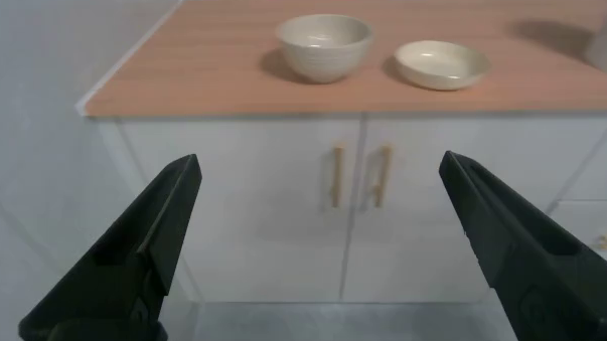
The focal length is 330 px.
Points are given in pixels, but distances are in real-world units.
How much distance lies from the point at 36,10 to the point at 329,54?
1.232ft

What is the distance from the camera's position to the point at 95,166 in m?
0.515

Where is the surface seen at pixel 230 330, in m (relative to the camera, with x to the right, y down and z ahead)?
(-0.229, 0.500, 1.003)

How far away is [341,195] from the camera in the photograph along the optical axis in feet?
2.110

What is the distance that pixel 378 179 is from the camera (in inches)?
23.89

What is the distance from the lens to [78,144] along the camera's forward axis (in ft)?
1.568

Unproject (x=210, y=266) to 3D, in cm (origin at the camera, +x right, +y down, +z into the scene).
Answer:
(-24.0, 24.8, 83.9)

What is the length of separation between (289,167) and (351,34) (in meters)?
0.247

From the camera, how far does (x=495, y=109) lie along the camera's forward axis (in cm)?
48.6

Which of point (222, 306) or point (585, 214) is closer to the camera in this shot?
point (585, 214)

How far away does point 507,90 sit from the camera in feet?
1.693

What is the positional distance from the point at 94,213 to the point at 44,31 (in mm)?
268

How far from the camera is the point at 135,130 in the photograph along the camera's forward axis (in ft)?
1.693

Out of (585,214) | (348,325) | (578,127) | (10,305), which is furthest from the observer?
(348,325)

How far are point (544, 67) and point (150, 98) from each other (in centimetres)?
66.6

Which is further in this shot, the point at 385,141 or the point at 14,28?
the point at 385,141

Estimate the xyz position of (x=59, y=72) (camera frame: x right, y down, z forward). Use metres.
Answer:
(-0.334, -0.134, 0.442)

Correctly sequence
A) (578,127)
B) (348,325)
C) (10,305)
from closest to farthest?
1. (10,305)
2. (578,127)
3. (348,325)

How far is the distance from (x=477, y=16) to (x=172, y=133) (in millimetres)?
768

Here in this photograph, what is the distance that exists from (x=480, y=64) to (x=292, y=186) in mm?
386

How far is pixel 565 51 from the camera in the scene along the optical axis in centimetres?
64.9

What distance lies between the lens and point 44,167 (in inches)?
16.51
